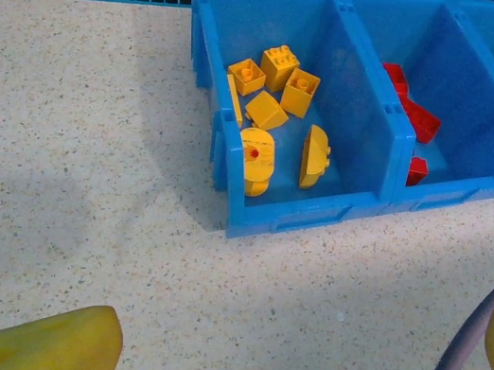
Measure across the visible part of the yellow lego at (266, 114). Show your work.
True size ≈ 4.0 cm
Opposite edges: (253, 99), (277, 126)
Size in pixels = √((277 - 253)² + (126 - 99)²) = 36 px
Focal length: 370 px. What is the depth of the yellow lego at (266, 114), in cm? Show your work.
Depth = focal length × true size / size in pixels = 370 × 4.0 / 36 = 41.1 cm
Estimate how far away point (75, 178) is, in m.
0.341
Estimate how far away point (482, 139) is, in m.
0.407
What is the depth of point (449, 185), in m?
0.377
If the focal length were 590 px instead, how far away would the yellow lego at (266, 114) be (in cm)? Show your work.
Depth = focal length × true size / size in pixels = 590 × 4.0 / 36 = 65.6 cm
